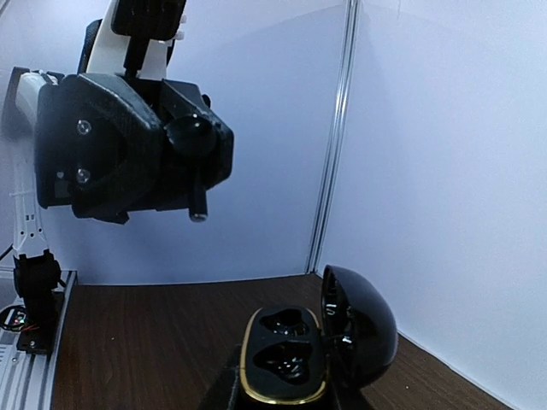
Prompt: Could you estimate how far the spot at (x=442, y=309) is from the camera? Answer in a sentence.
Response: The distance between the lens and the spot at (x=442, y=309) is 21.3 in.

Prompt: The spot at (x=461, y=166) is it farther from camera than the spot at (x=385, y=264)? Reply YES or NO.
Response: NO

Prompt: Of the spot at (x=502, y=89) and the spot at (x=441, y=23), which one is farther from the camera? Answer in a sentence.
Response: Comparing the spot at (x=502, y=89) and the spot at (x=441, y=23), the more distant object is the spot at (x=441, y=23).

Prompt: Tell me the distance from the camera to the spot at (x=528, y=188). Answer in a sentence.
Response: The spot at (x=528, y=188) appears at a camera distance of 15.7 in.

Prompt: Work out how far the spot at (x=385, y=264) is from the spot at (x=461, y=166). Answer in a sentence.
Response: The vector from the spot at (x=385, y=264) to the spot at (x=461, y=166) has a length of 12.3 in.

